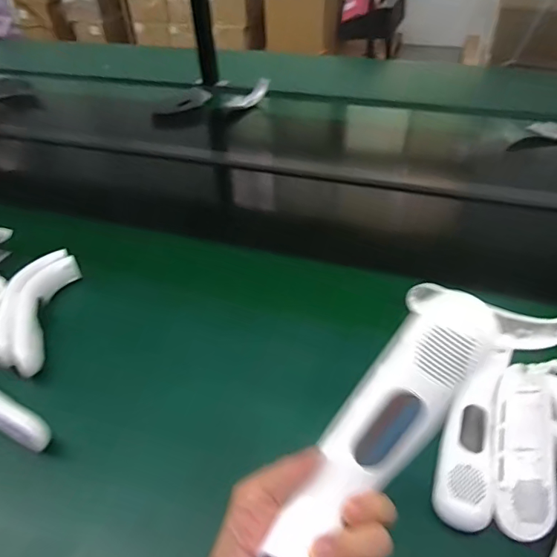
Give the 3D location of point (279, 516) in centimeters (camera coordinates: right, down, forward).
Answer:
(0.1, 14.8, 28.4)

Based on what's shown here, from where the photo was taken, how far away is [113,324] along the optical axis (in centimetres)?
71.2

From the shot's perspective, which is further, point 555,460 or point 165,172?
point 165,172

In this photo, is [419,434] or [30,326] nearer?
[419,434]

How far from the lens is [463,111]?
1816 mm

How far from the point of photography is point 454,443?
0.462 metres

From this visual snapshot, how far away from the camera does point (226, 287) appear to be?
860 mm

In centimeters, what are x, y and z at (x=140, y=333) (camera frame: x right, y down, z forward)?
(-22.0, 8.7, 73.1)

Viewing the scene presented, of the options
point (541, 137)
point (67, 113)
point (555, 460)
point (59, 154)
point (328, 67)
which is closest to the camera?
point (555, 460)

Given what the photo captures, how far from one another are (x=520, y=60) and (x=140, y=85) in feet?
4.500

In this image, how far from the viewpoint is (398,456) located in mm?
293

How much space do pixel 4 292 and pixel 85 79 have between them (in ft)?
4.033

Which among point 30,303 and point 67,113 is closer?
point 30,303

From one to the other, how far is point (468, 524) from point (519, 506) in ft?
0.180

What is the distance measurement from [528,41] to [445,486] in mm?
1659

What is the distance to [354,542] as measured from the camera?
270 millimetres

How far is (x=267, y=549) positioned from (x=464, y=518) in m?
0.225

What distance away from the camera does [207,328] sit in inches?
31.24

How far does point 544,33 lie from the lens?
1.511m

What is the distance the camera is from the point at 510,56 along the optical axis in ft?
5.208

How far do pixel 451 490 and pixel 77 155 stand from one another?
142.4 centimetres

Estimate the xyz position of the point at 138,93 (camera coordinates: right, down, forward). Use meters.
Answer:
(-0.521, -0.689, 1.701)

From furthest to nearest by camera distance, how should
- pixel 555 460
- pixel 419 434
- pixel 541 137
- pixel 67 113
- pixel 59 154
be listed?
1. pixel 67 113
2. pixel 59 154
3. pixel 541 137
4. pixel 555 460
5. pixel 419 434
